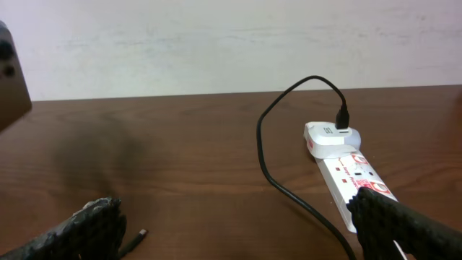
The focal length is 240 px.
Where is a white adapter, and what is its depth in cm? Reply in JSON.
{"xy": [349, 172], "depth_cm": 29.5}
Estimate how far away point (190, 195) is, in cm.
31.8
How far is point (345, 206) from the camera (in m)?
0.26
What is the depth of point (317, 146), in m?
0.32
